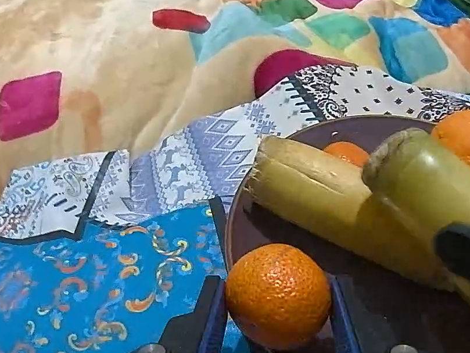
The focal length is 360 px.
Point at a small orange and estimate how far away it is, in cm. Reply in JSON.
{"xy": [278, 296], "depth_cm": 10.3}
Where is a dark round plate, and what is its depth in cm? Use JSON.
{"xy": [241, 199], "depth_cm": 18.0}
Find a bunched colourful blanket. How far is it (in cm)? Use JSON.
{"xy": [221, 42], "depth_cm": 35.1}
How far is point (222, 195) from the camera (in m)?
0.284
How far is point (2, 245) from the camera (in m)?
0.220
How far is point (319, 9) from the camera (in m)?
0.497
